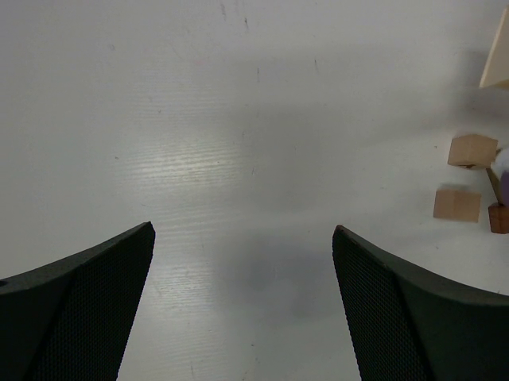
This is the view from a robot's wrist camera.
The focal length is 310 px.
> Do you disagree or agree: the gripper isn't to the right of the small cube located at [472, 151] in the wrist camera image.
agree
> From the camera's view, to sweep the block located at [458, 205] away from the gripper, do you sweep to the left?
no
